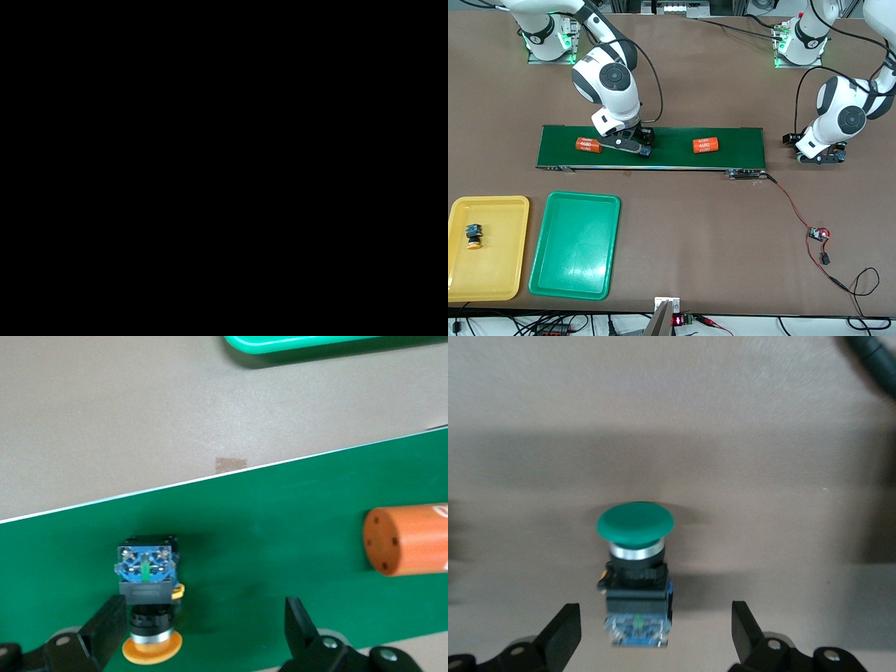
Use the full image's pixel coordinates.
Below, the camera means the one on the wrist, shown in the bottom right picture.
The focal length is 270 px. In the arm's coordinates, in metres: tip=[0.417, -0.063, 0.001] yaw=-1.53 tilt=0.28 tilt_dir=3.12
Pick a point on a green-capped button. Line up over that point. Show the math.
Green-capped button: pixel (635, 567)
Going straight down, the gripper lands at: (657, 609)
Offset right in the picture ≈ -0.007 m
Offset up in the picture ≈ 0.041 m
Picture right, in the arm's axes = (cos(yaw), sin(yaw)) = (cos(-1.53), sin(-1.53)) = (0.041, -0.999)
Picture up, in the arm's axes = (-sin(yaw), cos(yaw)) = (0.999, 0.041)
Move = offset right × picture right + offset up × picture up = -0.007 × (0.041, -0.999) + 0.041 × (0.999, 0.041) = (0.041, 0.009) m
Target = tip + move = (0.417, -0.063) + (0.041, 0.009) = (0.458, -0.054) m
Distance to move = √(0.041² + 0.009²) = 0.042 m
Lined up before the move (within 0.02 m)? 0.042 ≥ 0.02, so no
